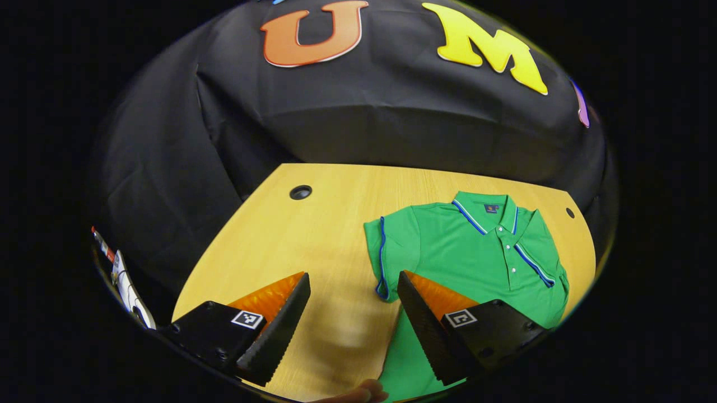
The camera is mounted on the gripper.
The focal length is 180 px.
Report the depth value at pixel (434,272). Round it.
approx. 22 centimetres
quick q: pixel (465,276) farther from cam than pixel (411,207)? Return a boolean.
false
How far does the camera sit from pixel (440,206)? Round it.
approx. 34 centimetres
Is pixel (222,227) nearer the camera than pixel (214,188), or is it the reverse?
pixel (214,188)
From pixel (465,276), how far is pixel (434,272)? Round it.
approx. 5 centimetres
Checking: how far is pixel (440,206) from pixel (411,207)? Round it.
approx. 6 centimetres
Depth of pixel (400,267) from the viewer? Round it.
approx. 24 centimetres
